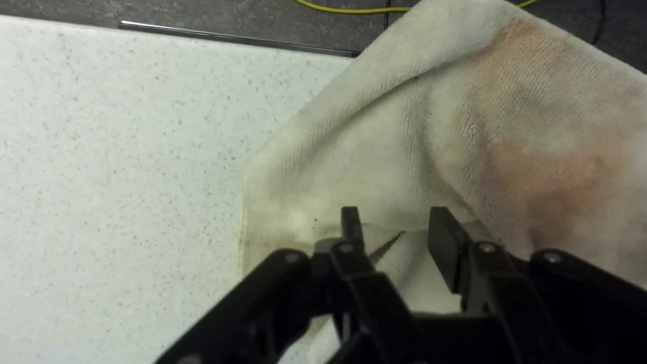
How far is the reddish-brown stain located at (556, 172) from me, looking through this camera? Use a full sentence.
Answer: Measured from the camera, the reddish-brown stain located at (556, 172) is 0.223 m away.
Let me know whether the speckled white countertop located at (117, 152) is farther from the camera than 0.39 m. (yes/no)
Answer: No.
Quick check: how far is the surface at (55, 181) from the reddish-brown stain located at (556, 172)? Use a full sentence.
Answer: In the real scene, the surface at (55, 181) and the reddish-brown stain located at (556, 172) are separated by 0.322 m, point to point.
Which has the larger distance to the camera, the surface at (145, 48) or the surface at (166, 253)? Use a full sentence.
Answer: Between the surface at (166, 253) and the surface at (145, 48), the one that lies farther from the camera is the surface at (166, 253).
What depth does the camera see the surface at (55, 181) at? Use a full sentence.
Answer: The surface at (55, 181) has a depth from the camera of 0.252 m.
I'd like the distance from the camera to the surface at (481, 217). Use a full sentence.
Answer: The distance between the lens and the surface at (481, 217) is 0.235 m.
